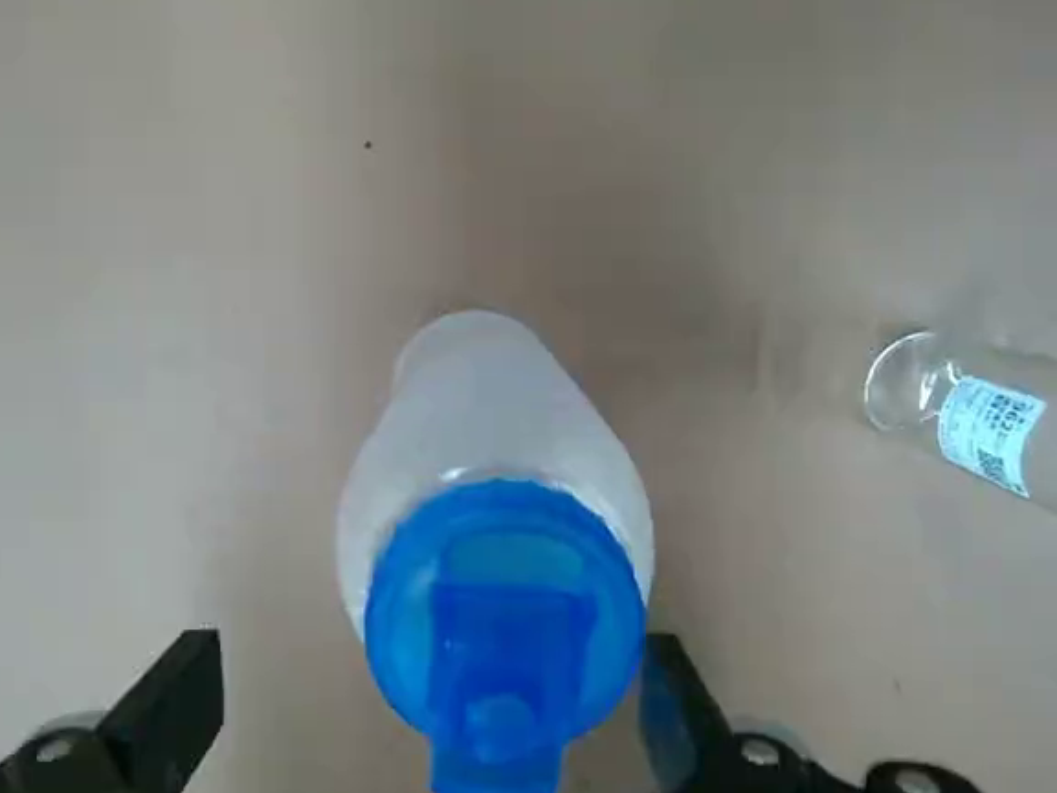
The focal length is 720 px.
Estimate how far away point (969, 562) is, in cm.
42.1
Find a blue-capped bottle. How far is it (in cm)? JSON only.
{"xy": [496, 529], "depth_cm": 13.1}
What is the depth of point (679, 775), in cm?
10.8
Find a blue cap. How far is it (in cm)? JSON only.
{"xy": [503, 621], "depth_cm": 12.5}
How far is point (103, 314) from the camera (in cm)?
37.2
